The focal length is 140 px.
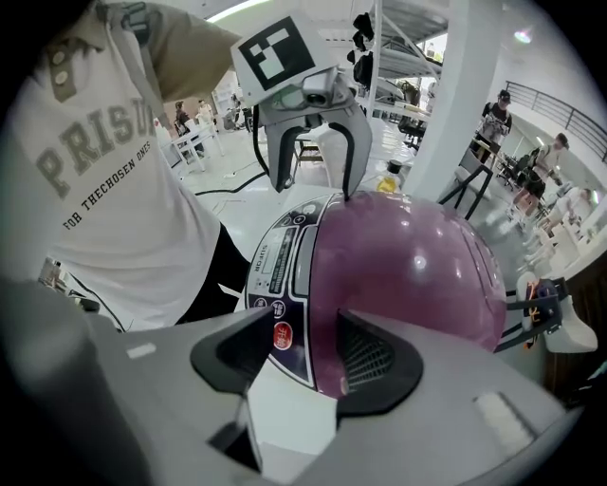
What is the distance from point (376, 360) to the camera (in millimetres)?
62

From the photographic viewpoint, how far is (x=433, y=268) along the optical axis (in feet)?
0.358

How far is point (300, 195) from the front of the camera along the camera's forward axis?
0.550 metres

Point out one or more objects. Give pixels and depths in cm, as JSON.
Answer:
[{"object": "red button", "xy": [283, 334], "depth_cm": 10.8}]

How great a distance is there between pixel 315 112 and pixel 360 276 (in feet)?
0.551

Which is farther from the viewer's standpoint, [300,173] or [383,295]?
[300,173]

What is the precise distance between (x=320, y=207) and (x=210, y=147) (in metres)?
4.578

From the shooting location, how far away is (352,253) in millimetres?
132

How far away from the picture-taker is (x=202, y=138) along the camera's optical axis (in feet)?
6.616

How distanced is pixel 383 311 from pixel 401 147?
181.3 cm

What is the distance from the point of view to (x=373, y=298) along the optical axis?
0.108m

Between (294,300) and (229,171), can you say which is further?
(229,171)

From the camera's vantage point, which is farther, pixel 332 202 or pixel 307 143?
pixel 307 143

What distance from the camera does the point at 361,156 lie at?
0.450 ft

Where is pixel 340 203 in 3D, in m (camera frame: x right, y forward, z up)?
(0.043, 0.179, 0.046)

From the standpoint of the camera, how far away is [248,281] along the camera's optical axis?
0.151 metres

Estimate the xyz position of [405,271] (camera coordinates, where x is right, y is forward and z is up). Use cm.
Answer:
(8.9, 11.4, -2.9)

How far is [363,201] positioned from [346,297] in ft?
0.393
